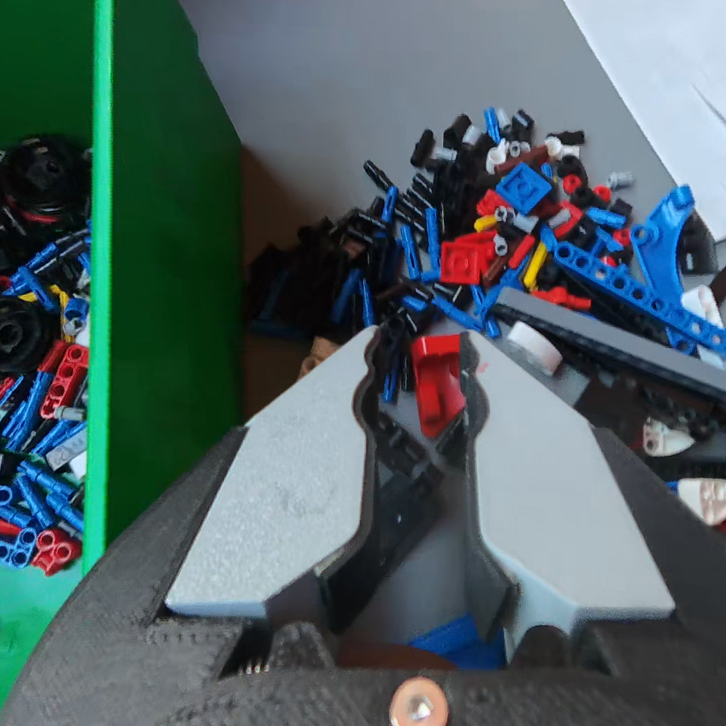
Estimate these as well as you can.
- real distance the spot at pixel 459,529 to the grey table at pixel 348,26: 234 mm
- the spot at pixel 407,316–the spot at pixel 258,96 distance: 129 mm
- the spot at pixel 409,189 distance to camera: 207 mm
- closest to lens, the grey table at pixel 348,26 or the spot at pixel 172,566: the spot at pixel 172,566
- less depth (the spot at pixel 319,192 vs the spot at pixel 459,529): the spot at pixel 459,529
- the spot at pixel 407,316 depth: 196 mm
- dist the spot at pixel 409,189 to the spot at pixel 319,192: 41 mm
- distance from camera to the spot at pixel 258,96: 234 mm
